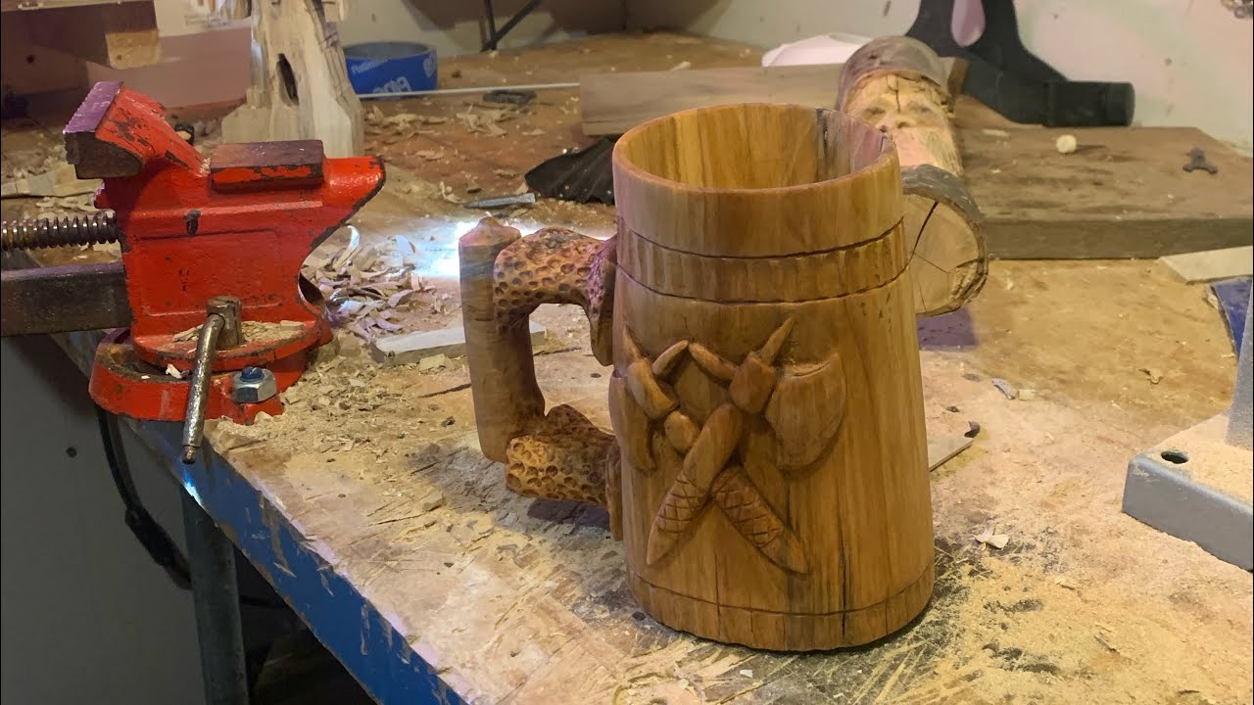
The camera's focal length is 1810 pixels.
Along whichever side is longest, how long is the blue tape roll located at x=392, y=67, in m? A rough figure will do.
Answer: 0.07
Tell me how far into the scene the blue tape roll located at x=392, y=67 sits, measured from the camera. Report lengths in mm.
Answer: 1301
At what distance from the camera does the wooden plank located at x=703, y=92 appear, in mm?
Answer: 1198
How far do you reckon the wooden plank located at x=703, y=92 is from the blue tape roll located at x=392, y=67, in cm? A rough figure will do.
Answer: 24
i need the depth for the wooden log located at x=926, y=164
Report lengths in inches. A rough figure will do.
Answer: 36
